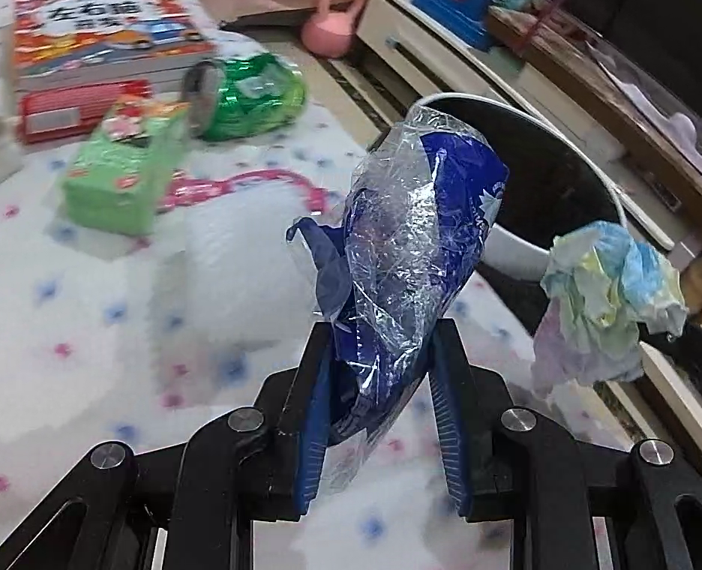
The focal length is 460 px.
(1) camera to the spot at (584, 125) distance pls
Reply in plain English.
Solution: I'd say 89.6 centimeters.
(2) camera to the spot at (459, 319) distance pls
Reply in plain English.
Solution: I'd say 26.2 centimeters.
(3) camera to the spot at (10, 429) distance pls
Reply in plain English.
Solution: I'd say 15.0 centimeters.
